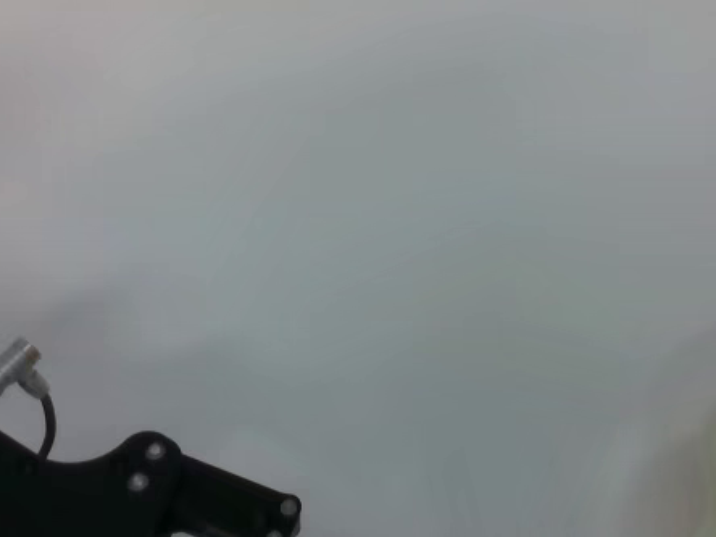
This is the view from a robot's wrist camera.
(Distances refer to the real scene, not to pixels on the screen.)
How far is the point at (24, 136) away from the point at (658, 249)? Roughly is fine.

30 centimetres

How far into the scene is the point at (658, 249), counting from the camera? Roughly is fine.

43 centimetres

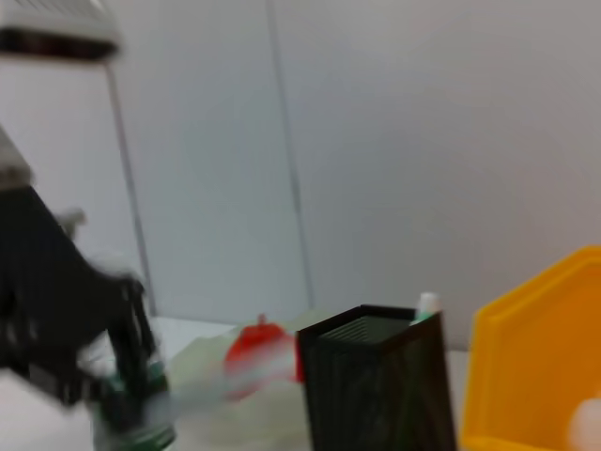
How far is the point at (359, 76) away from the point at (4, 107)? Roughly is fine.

56 centimetres

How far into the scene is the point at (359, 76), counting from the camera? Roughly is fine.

63 centimetres

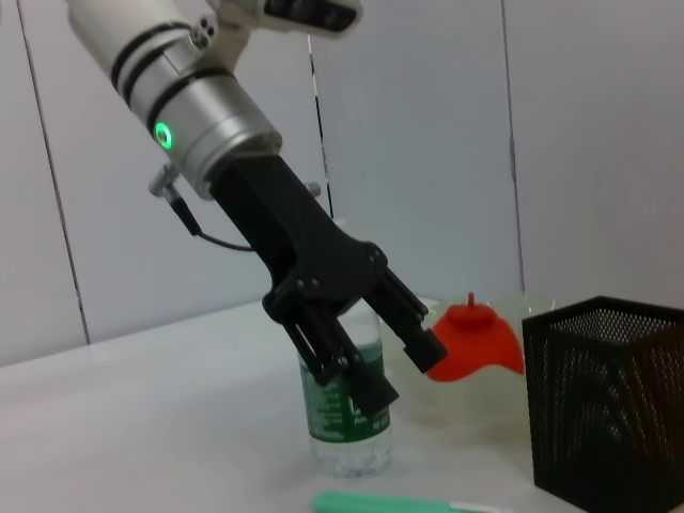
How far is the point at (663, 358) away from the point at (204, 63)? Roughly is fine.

30 centimetres

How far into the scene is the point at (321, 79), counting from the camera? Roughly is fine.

100 centimetres

